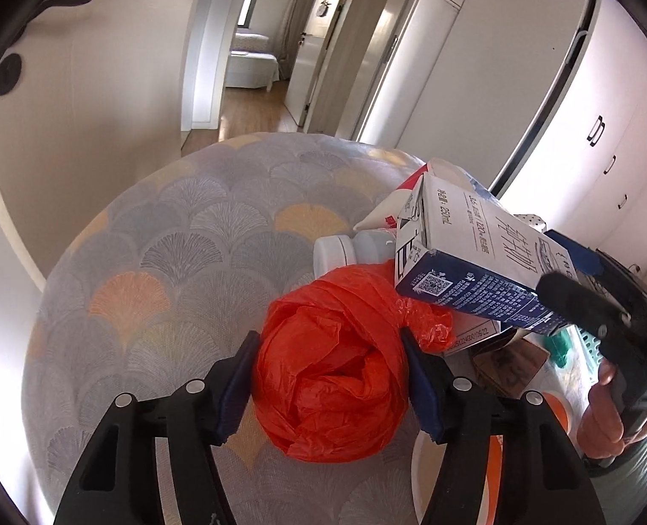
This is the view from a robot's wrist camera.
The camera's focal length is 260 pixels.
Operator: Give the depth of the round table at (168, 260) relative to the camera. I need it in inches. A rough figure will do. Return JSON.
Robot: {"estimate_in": 6}
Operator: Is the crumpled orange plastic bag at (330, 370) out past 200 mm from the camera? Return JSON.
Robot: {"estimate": false}
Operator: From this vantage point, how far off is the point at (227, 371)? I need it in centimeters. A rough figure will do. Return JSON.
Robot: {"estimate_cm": 8}
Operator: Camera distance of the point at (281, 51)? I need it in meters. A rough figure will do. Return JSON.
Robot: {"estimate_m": 3.20}
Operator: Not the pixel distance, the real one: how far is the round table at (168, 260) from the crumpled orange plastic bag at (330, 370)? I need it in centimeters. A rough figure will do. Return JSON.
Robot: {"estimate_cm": 13}
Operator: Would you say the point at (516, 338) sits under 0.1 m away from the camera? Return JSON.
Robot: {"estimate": false}
